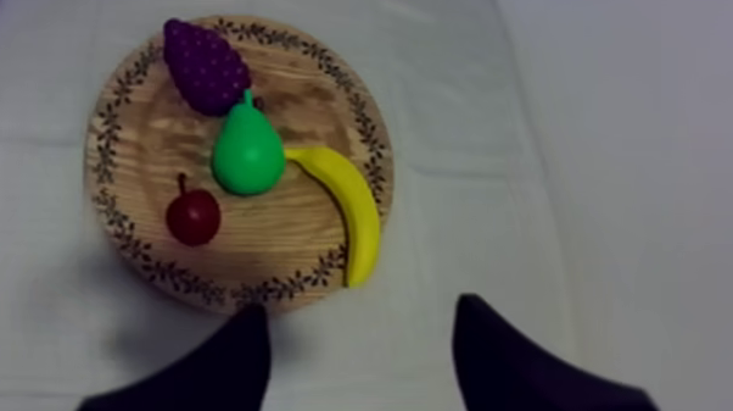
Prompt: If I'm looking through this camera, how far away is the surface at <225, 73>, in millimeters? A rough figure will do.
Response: 396

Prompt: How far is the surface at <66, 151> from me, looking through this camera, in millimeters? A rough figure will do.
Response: 358

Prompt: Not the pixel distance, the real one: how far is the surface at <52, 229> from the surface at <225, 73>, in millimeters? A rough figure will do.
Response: 206

